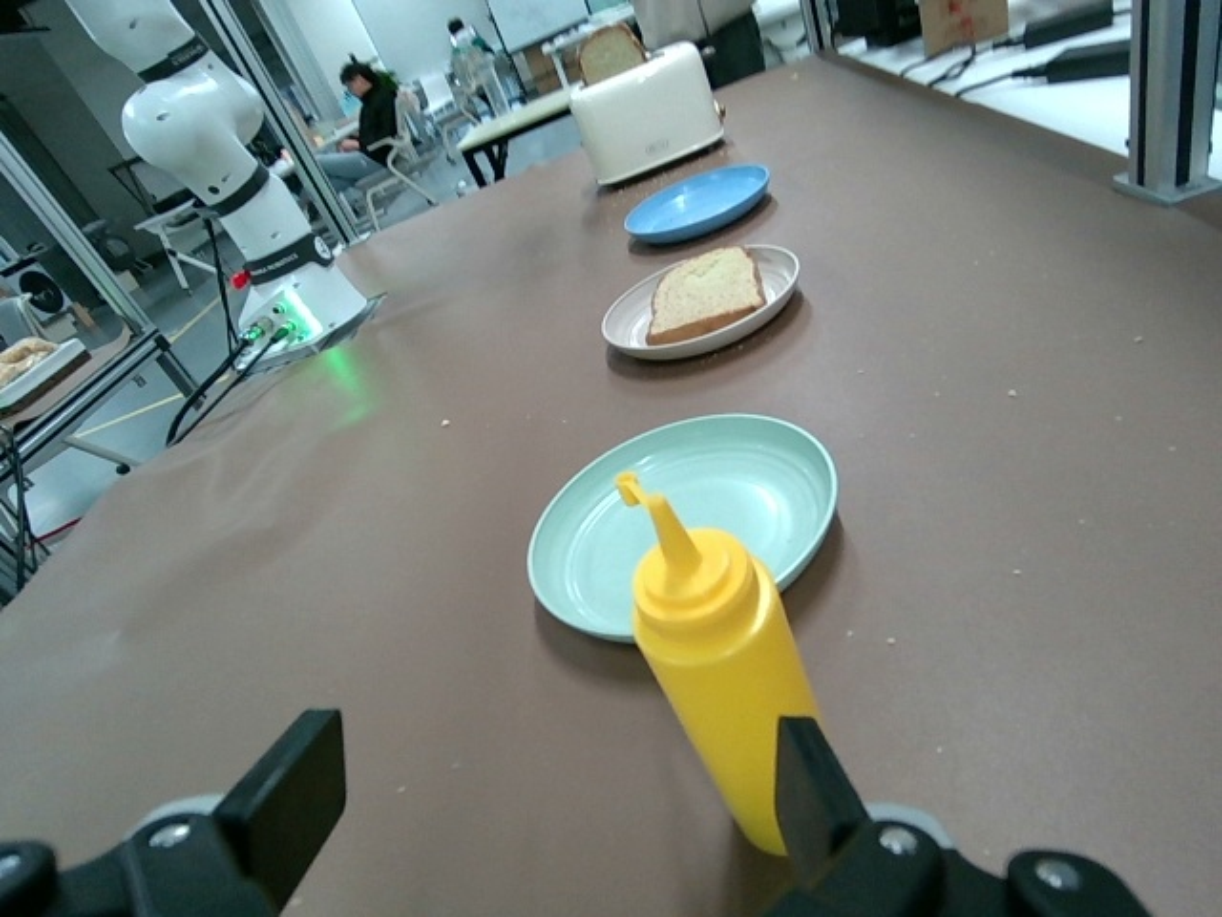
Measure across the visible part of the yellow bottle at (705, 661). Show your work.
Actual span ≈ 4.6 cm
Opposite edges: (661, 687), (786, 617)
Span in pixels = sqrt((786 - 661)^2 + (687 - 617)^2) = 143 px
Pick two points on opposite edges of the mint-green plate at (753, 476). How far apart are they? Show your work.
Actual span ≈ 19.7 cm
Opposite edges: (530, 575), (832, 468)
Span in pixels = sqrt((832 - 530)^2 + (575 - 468)^2) = 320 px
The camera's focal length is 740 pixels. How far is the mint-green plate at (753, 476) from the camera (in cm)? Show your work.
Distance = focal length * actual span / span in pixels = 740 * 19.7 / 320 = 45.6 cm
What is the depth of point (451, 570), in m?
0.541
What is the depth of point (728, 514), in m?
0.471
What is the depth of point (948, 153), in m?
0.852
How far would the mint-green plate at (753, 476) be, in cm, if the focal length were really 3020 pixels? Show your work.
Distance = focal length * actual span / span in pixels = 3020 * 19.7 / 320 = 185.9 cm
